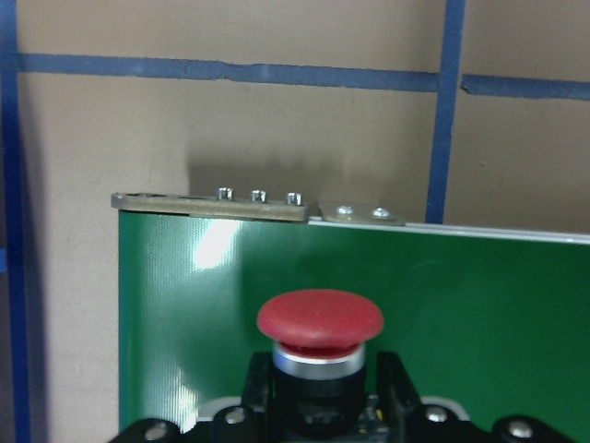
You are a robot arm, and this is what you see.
### where's the red-capped black-bodied push-button switch near x=321, y=319 from the tool tip, lateral vertical and depth
I need it in centimetres. Number only. Count right and down and forward as positive.
(-0.5, -2.8, -1.7)

